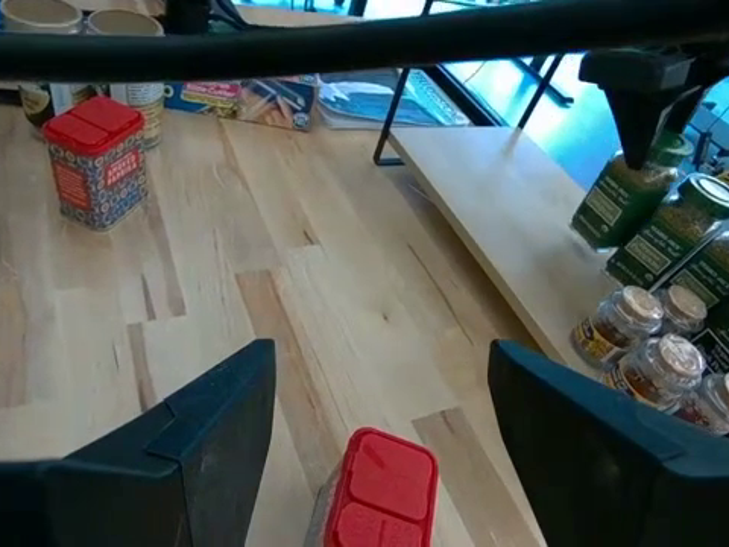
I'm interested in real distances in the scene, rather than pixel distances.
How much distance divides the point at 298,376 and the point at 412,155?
0.27 m

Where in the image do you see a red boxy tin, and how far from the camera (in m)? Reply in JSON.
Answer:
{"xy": [383, 490], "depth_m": 0.231}

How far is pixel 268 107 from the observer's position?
21.48 inches

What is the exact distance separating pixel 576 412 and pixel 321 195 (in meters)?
0.45

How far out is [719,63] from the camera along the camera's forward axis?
379mm

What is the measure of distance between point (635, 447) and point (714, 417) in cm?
32.3

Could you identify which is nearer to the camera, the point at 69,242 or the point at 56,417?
the point at 56,417

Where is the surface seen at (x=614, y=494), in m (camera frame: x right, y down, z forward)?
(0.033, 0.030, 0.067)

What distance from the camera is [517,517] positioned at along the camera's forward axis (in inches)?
13.01

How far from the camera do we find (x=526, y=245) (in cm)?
46.6

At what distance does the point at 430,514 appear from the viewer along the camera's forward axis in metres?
0.23

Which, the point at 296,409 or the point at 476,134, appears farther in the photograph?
the point at 476,134

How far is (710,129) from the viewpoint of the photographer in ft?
10.04

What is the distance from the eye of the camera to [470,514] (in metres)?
0.32

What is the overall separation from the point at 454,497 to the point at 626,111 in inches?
12.09

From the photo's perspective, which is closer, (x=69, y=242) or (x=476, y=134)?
(x=69, y=242)

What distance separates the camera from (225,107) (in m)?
0.54

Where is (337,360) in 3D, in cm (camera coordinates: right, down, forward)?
(-2.1, 6.6, 37.2)
